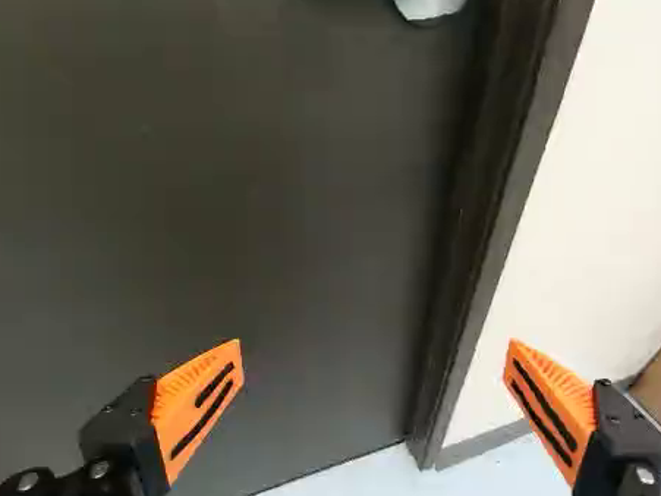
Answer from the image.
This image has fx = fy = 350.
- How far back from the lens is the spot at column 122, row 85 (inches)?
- about 12.4 inches
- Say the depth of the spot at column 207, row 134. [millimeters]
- about 348 millimeters
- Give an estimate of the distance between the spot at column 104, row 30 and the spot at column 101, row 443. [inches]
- about 12.1 inches
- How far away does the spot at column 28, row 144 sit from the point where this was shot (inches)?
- about 12.6 inches
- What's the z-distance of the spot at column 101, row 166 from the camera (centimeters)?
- about 34.2 centimeters
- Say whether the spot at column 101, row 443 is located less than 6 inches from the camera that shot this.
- yes
